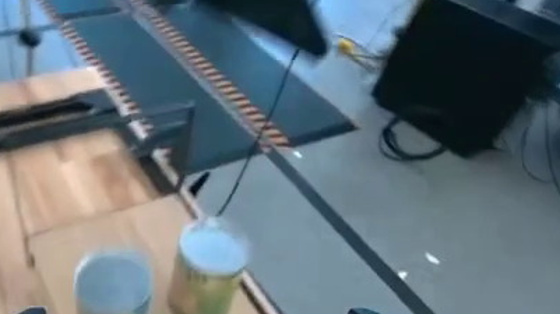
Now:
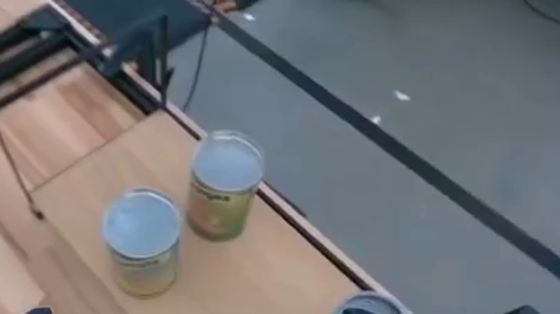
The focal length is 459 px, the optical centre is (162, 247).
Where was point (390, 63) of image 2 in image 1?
[425, 225]
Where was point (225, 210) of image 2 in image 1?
[202, 292]
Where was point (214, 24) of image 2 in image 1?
[263, 153]
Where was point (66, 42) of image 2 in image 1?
[113, 124]
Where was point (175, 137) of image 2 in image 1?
[180, 221]
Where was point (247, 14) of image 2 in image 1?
[297, 152]
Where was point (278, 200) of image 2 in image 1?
[267, 306]
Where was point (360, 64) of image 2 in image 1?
[396, 220]
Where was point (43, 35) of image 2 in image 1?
[92, 111]
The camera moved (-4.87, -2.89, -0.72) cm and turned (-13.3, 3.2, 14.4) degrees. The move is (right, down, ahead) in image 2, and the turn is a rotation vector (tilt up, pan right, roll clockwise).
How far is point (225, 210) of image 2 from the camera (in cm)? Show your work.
Match in image 1: (202, 292)
Lens distortion: small
With the camera's turn undone = (202, 292) rotated by (13.3, -3.2, -14.4) degrees = (173, 178)
Parallax in x = 173 - 225 = -52 px
Pixels from centre = 173 - 162 = 11 px
Depth = (focal length · move right - pixels from centre · move ahead) / parallax = (459 · (-4.87) - 11 · (-0.72)) / (-52) = (-2235.33 - (-7.92)) / (-52) = -2227.41 / (-52) = 42.8 cm
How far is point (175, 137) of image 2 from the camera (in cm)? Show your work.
Match in image 1: (180, 221)
Lens distortion: small
With the camera's turn undone = (180, 221) rotated by (13.3, -3.2, -14.4) degrees = (134, 111)
Parallax in x = 134 - 175 = -41 px
Pixels from centre = 134 - 162 = -28 px
Depth = (focal length · move right - pixels from centre · move ahead) / parallax = (459 · (-4.87) - (-28) · (-0.72)) / (-41) = (-2235.33 - 20.16) / (-41) = -2255.49 / (-41) = 55.0 cm
